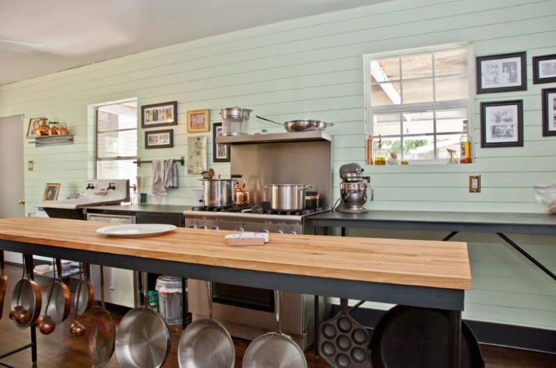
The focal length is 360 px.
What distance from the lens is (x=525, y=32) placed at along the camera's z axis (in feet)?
9.01

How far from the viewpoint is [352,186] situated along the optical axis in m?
2.93

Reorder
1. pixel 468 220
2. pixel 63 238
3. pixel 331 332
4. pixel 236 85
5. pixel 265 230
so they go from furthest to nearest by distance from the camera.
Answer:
1. pixel 236 85
2. pixel 265 230
3. pixel 468 220
4. pixel 331 332
5. pixel 63 238

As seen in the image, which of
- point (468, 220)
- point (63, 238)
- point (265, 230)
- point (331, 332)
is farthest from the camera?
point (265, 230)

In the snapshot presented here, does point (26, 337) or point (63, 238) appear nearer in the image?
point (63, 238)

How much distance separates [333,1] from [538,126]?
77.1 inches

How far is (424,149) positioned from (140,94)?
11.2ft

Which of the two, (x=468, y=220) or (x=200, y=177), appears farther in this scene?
(x=200, y=177)

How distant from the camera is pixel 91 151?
5070mm

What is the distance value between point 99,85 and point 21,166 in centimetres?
226

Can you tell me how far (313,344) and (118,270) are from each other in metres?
2.03

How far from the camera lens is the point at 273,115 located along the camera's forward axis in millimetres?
3668

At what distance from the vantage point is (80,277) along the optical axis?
6.75 ft

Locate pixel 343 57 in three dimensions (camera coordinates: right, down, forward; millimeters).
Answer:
(613, -1181, 3338)

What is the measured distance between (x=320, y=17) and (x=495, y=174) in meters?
2.11

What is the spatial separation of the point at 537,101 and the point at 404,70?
1.07m

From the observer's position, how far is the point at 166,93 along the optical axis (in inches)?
169

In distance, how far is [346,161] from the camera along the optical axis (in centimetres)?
333

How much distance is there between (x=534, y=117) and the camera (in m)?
2.74

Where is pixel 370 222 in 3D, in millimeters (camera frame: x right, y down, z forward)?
(650, 275, 2523)

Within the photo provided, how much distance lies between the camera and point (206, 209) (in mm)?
3268

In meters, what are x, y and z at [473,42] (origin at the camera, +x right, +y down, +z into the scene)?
(1.59, -1.15, 2.91)

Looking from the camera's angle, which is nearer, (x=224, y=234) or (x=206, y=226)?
(x=224, y=234)
